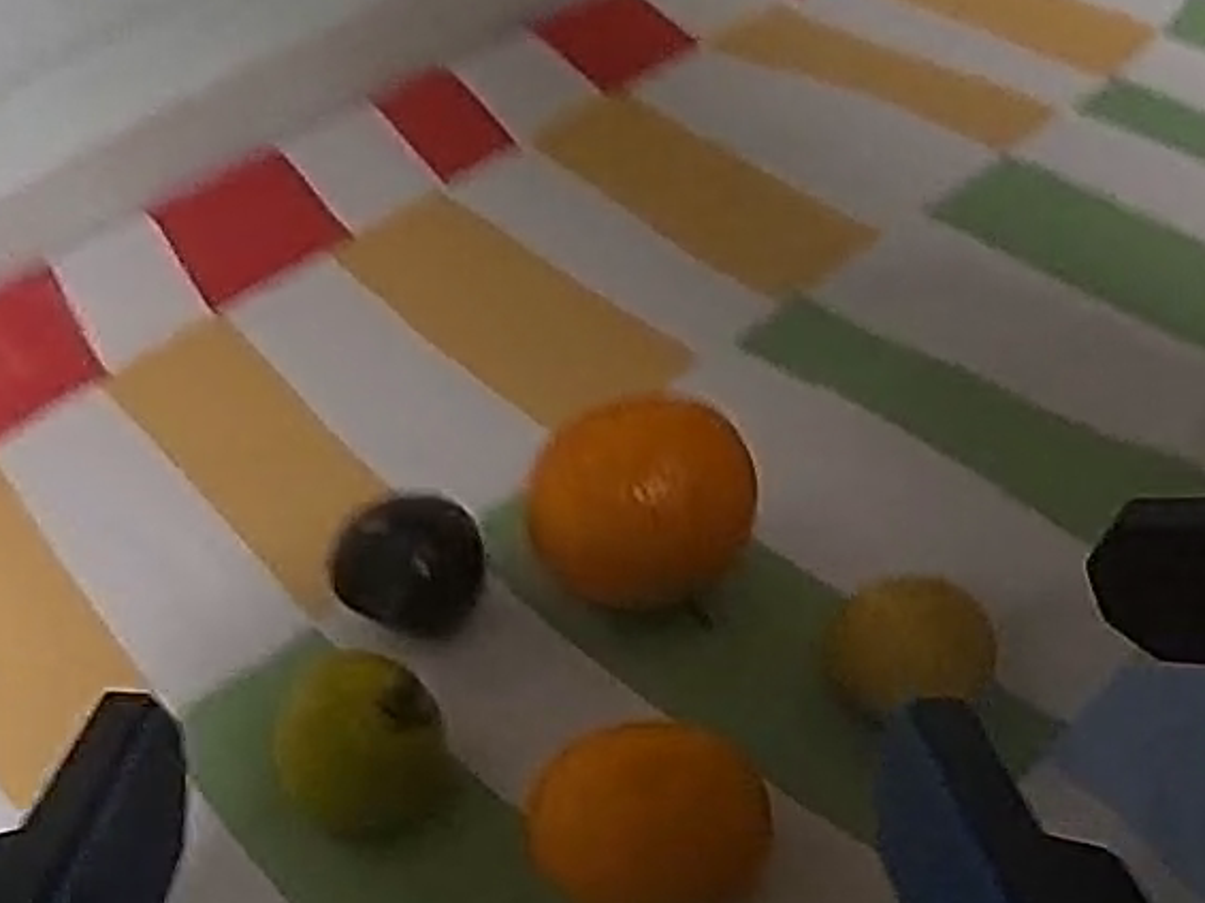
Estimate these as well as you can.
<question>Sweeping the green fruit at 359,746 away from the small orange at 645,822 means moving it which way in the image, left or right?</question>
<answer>left</answer>
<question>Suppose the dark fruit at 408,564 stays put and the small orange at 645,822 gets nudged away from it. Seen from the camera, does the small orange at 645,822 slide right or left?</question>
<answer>right</answer>
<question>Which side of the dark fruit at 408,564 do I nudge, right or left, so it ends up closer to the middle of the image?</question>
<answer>left</answer>
